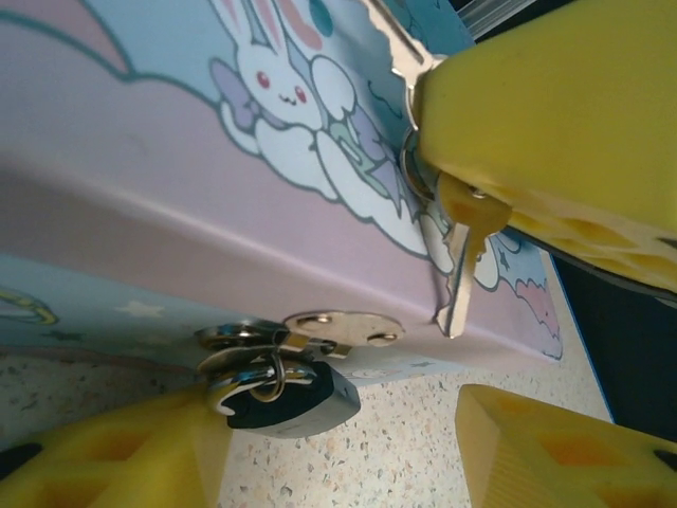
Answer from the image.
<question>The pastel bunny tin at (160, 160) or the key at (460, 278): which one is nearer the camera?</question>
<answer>The pastel bunny tin.</answer>
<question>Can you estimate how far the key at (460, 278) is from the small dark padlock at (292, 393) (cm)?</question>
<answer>Around 3.7cm.</answer>
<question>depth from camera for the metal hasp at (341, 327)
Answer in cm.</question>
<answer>I'd estimate 6.0cm.</answer>
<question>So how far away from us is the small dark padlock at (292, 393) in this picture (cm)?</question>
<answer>Approximately 7.5cm.</answer>
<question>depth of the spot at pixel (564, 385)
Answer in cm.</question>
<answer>The spot at pixel (564, 385) sits about 38.1cm away.</answer>
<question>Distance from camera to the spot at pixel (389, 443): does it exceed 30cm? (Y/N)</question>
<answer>N</answer>
